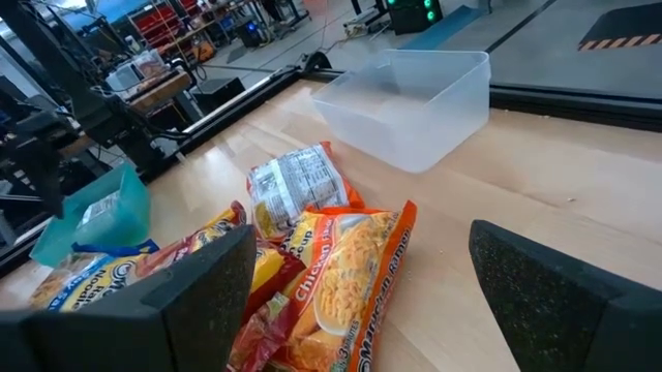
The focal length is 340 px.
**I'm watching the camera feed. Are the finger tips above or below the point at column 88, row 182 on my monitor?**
below

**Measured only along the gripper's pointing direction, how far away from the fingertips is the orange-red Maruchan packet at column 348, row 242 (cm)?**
around 11.0 cm

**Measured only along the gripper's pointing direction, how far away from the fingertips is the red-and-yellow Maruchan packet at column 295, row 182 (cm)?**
around 22.3 cm

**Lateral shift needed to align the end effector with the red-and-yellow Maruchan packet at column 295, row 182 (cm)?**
left 4.5 cm

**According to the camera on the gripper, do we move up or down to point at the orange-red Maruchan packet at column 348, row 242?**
down

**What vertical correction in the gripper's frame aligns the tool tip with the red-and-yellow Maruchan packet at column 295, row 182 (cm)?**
down 6.1 cm

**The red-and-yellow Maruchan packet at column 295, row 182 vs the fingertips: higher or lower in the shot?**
higher

